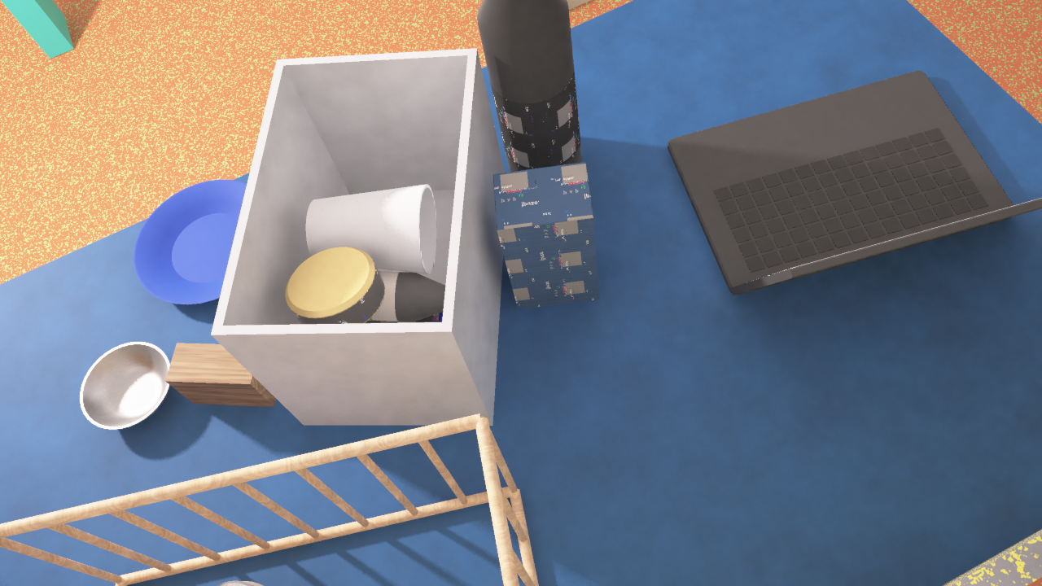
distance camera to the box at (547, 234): 78.2 cm
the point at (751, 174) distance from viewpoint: 94.2 cm
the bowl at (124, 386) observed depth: 91.7 cm
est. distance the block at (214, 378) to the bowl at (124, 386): 14.8 cm
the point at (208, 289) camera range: 95.6 cm
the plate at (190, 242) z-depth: 100.0 cm
